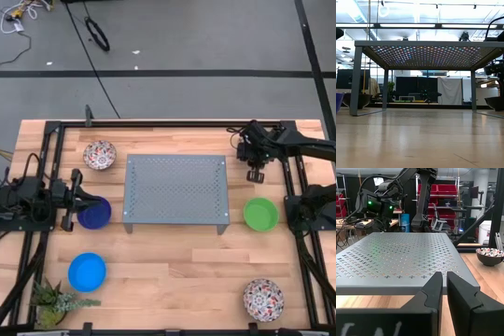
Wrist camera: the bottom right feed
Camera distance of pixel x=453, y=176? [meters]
Approximately 4.291 meters
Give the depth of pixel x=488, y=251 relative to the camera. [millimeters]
Approximately 650 millimeters
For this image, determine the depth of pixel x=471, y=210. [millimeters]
Approximately 3746 millimeters
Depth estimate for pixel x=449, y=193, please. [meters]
Approximately 4.108 meters
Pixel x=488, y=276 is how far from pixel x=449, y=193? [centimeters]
Approximately 401.7 centimeters
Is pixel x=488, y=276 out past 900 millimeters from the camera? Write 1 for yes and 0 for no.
0
